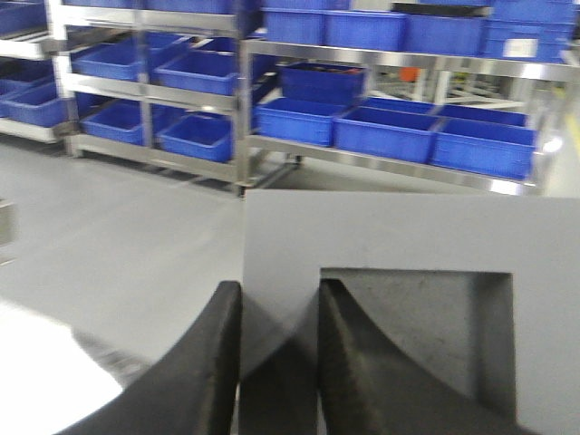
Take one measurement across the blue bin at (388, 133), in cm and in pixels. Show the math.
Real size: about 47.5 cm
Edge pixels: (336, 125), (433, 140)
Size in the image = sqrt((433 - 336)^2 + (140 - 125)^2) = 98 px
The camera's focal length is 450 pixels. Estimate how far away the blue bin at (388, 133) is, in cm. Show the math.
Distance from the camera = focal length * real size / size in the image = 450 * 47.5 / 98 = 218.1 cm
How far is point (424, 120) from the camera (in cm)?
237.9
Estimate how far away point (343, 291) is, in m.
0.111
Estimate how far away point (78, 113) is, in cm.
303.9
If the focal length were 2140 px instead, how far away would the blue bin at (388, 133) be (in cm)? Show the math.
Distance from the camera = focal length * real size / size in the image = 2140 * 47.5 / 98 = 1037.2 cm
